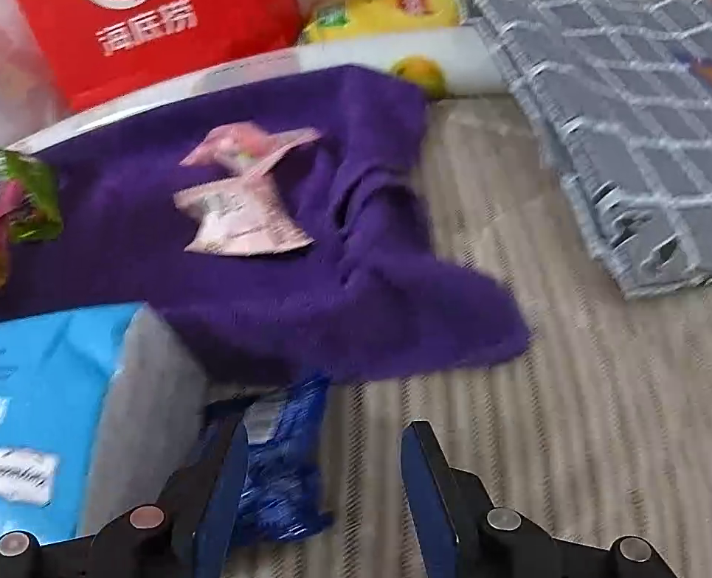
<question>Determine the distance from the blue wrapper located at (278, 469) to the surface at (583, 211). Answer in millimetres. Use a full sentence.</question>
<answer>The Euclidean distance from the blue wrapper located at (278, 469) to the surface at (583, 211) measures 170 millimetres.</answer>
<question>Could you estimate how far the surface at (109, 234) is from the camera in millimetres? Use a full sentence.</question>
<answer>From the viewpoint of this photo, the surface at (109, 234) is 246 millimetres away.</answer>
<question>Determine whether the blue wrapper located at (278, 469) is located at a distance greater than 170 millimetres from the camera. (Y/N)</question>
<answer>N.</answer>
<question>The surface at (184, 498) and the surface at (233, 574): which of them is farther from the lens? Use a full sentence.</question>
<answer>Out of the surface at (184, 498) and the surface at (233, 574), the one further from the camera is the surface at (233, 574).</answer>
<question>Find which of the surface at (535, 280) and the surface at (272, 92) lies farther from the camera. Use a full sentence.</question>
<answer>Checking the surface at (535, 280) against the surface at (272, 92), the farther from the camera turns out to be the surface at (272, 92).</answer>
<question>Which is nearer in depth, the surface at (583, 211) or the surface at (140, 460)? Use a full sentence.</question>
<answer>Out of the surface at (583, 211) and the surface at (140, 460), closest to the camera is the surface at (140, 460).</answer>
